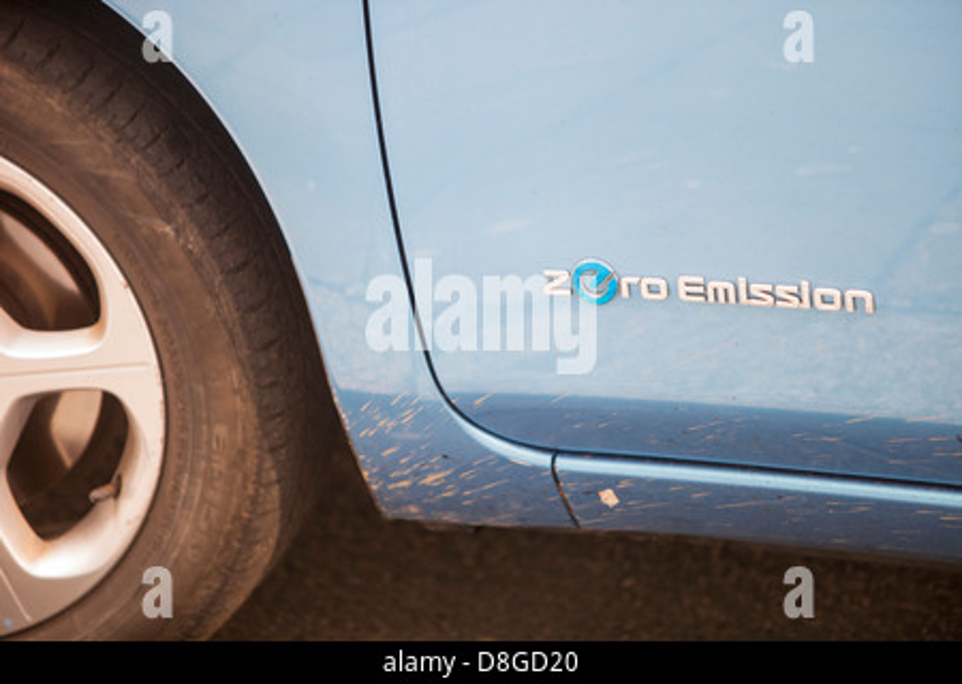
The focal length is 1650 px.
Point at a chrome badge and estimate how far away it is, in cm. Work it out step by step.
Location: (702, 289)
Edge pixels: (548, 281), (873, 302)
Apparent size = √((873 - 548)² + (302 - 281)²) = 326 px
Real size ≈ 27.5 cm
Depth = focal length × real size / apparent size = 1650 × 27.5 / 326 = 139.2 cm
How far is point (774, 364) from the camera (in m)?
1.40
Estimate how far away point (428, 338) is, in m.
1.45
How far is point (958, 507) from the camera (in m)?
1.42
